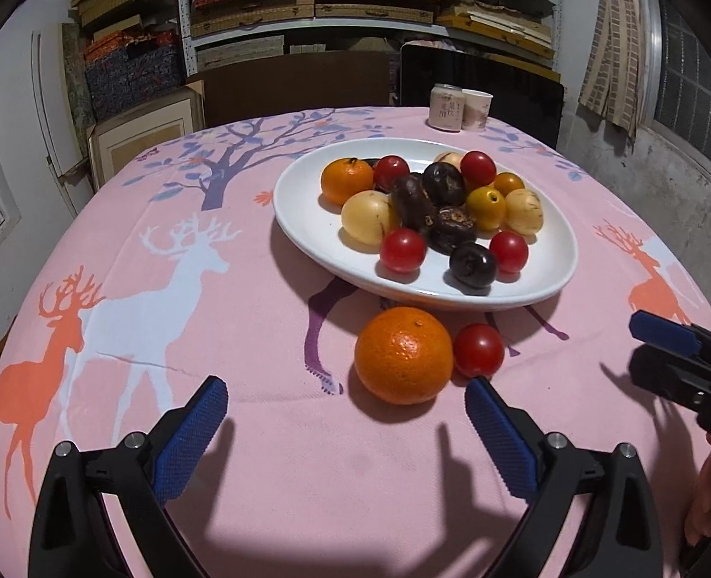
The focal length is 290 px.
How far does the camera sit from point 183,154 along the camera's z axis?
15.59 inches

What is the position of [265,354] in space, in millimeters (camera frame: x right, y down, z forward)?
(-50, 37, 155)

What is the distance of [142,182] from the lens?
325mm

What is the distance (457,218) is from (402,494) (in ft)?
0.593

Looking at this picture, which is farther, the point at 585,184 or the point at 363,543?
the point at 585,184

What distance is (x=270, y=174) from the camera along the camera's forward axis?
31.6 centimetres

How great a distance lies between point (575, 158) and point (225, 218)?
187.2 cm

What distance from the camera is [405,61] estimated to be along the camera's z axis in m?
0.962

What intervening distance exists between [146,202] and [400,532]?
396mm

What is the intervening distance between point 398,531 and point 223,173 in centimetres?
39.0

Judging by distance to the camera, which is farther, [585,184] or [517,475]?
[585,184]

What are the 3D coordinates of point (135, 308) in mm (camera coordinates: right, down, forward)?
(-160, 13, 170)

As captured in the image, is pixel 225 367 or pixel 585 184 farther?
pixel 585 184

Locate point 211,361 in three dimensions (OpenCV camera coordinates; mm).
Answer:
(-82, 41, 149)

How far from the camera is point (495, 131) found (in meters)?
0.511

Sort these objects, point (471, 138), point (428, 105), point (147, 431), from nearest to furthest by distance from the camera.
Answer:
point (147, 431) → point (471, 138) → point (428, 105)

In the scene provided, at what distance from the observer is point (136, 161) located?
16.23 inches

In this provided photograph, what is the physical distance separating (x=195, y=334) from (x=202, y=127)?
1.246 meters

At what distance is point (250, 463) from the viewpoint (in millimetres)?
112

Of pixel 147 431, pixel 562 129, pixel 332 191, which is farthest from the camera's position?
pixel 562 129

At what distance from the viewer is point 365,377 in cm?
12.7

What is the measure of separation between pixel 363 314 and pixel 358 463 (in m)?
0.089

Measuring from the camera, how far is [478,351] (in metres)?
0.136
